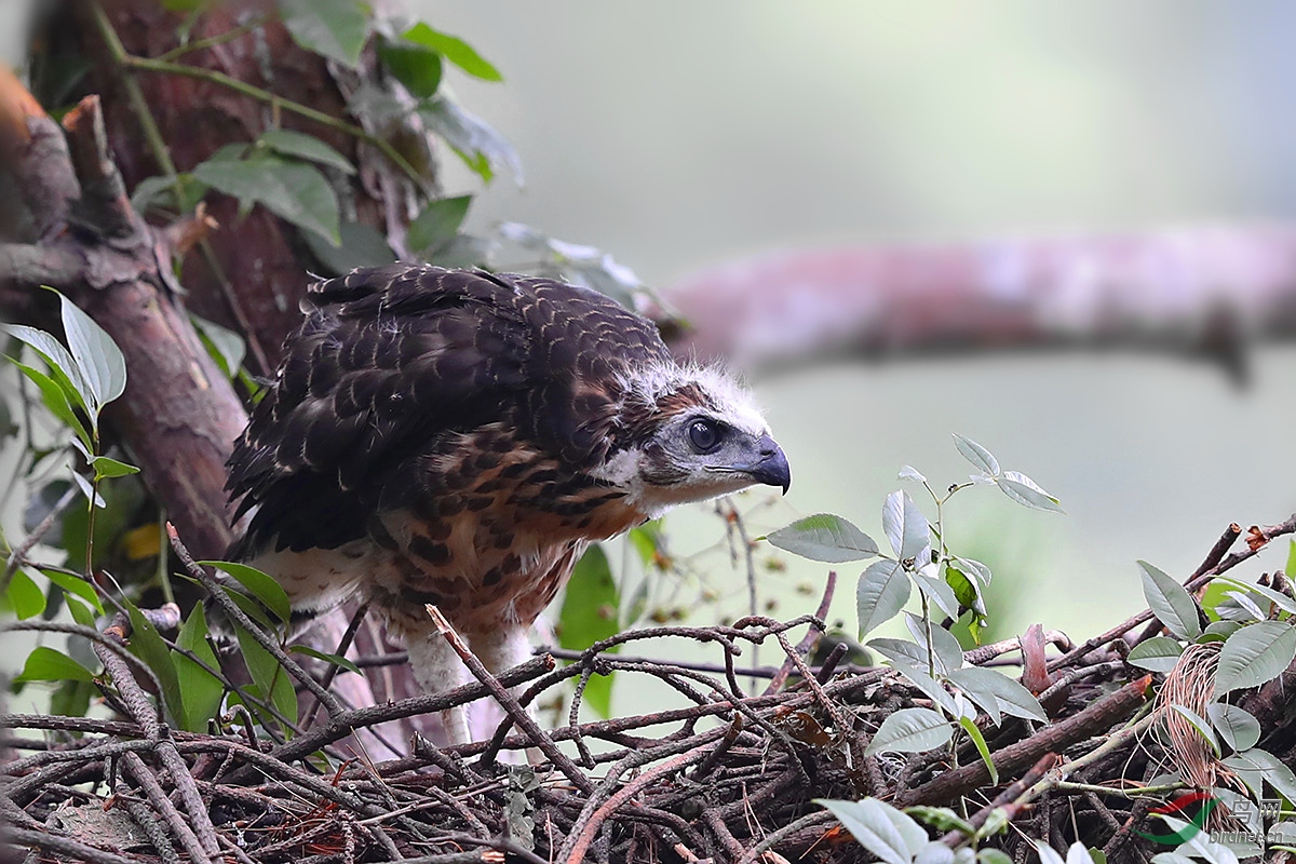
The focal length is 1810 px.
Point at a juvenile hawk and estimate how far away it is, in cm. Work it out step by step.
Location: (475, 450)
Opposite edges: (231, 494), (752, 404)
Size in pixels = sqrt((752 - 231)^2 + (494 - 404)^2) = 529 px
Actual size: about 26.0 cm
Distance from the camera = focal length * actual size / size in pixels = 1810 * 26.0 / 529 = 89.0 cm
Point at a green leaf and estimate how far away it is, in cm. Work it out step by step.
Location: (591, 618)
Opposite edges: (589, 548), (595, 712)
Size in pixels = sqrt((595 - 589)^2 + (712 - 548)^2) = 164 px
Actual size: about 10.0 cm
Distance from the camera = focal length * actual size / size in pixels = 1810 * 10.0 / 164 = 110.4 cm
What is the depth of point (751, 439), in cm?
88.3
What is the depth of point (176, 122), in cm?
112.4
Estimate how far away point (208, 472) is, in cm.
100.2
